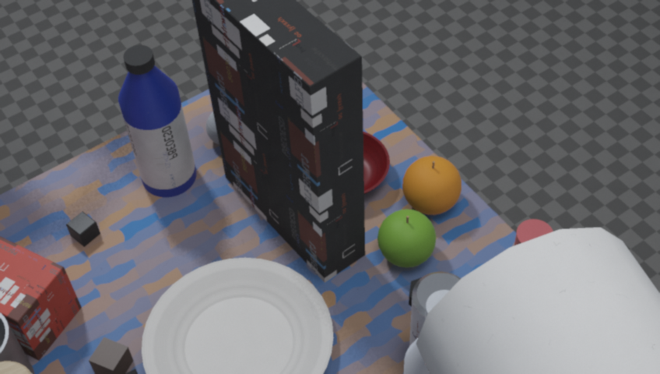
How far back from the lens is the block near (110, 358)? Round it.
It's about 99 cm away.
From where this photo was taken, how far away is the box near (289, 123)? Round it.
The box near (289, 123) sits about 91 cm away.
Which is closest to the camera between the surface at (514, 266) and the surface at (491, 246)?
Looks like the surface at (514, 266).
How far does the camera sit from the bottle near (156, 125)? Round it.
105 cm or so.
